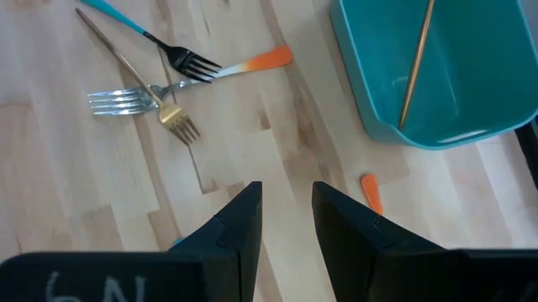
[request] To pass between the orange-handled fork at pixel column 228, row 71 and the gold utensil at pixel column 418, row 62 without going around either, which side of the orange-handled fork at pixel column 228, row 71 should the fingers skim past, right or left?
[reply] Right.
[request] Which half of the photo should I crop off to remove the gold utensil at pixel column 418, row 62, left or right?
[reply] Right.
